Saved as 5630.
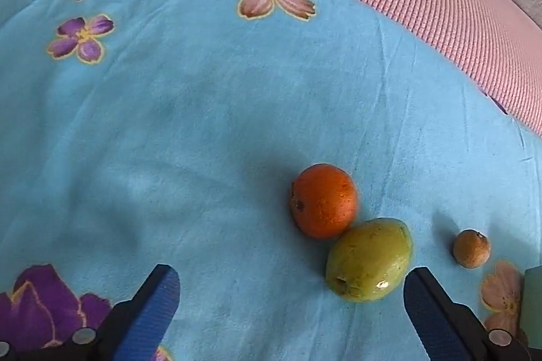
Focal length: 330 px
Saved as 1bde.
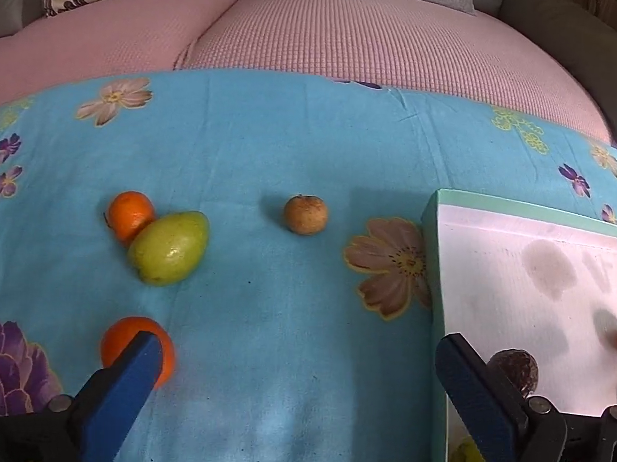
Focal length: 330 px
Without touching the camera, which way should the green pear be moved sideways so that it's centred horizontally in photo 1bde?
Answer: right
